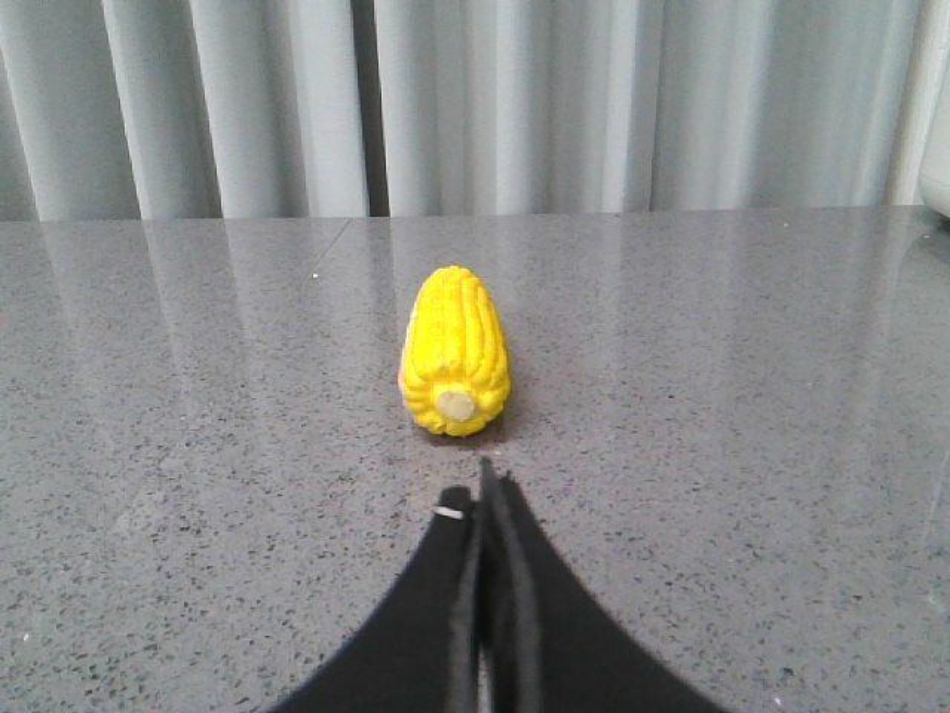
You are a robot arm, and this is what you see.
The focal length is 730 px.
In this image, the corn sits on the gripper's left.
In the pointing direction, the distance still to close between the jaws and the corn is 19.3 cm.
